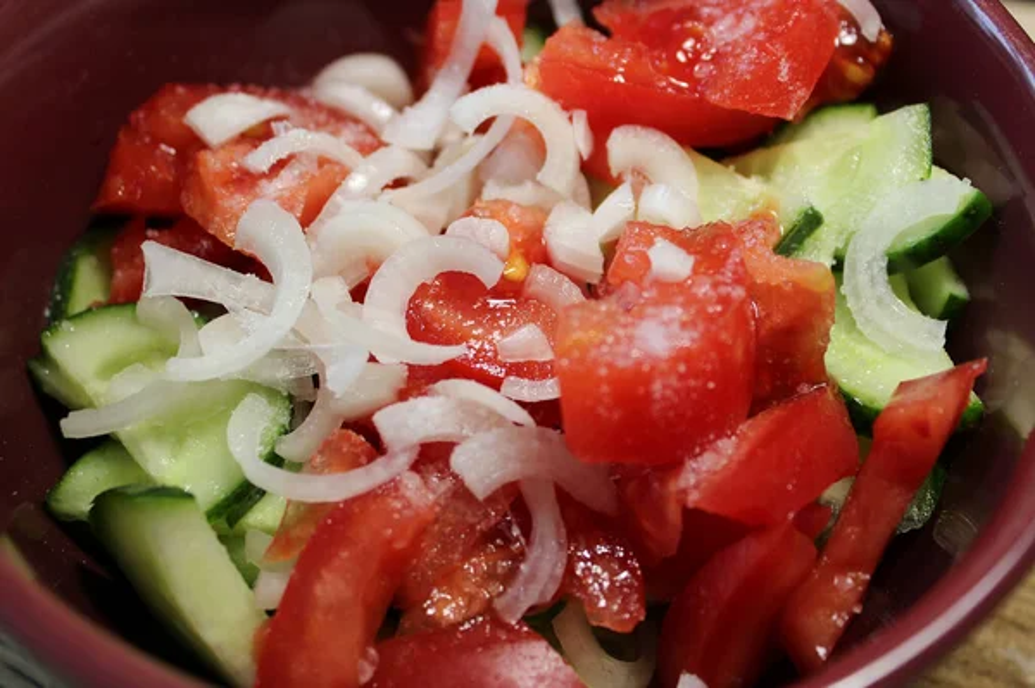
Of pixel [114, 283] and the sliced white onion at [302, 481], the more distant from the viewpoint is pixel [114, 283].
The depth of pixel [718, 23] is 27 centimeters.
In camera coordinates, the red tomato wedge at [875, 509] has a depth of 23 centimeters.
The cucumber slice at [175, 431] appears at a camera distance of 24 centimeters.
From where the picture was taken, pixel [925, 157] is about 26 centimeters away.
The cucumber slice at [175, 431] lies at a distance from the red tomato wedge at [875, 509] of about 11 centimeters.
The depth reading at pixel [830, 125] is 27 centimeters.
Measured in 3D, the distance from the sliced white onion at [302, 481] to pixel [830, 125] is 11 centimeters.
